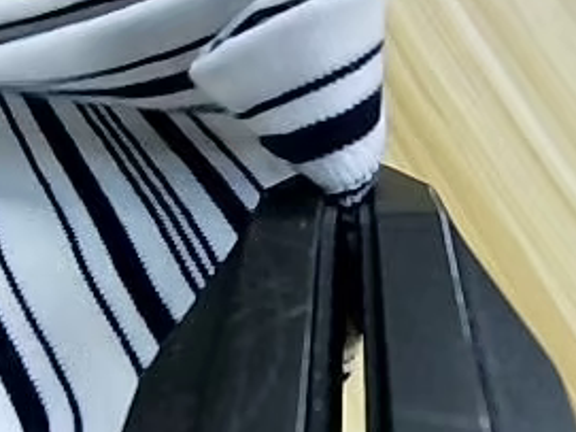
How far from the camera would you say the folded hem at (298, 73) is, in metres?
About 0.071m from the camera.

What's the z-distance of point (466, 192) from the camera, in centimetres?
Looks like 28.9cm.

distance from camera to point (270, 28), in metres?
The camera is 0.070m from point (270, 28).

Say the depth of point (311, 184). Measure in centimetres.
Estimated at 8.0cm.

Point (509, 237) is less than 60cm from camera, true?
yes

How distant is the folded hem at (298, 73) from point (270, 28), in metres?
Just about 0.006m.

